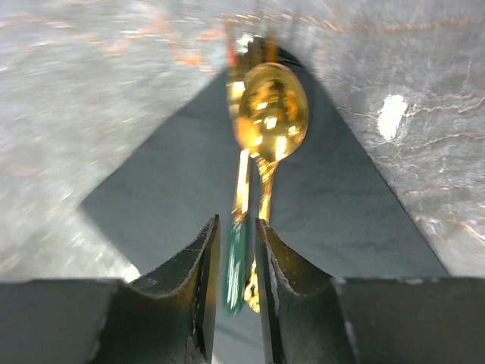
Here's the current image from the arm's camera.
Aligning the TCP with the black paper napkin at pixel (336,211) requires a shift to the right.
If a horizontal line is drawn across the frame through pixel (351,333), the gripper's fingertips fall above it.
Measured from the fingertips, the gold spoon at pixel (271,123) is 2.1 inches away.
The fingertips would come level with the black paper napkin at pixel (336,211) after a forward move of 0.5 inches.
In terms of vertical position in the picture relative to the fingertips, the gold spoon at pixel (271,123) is further up.
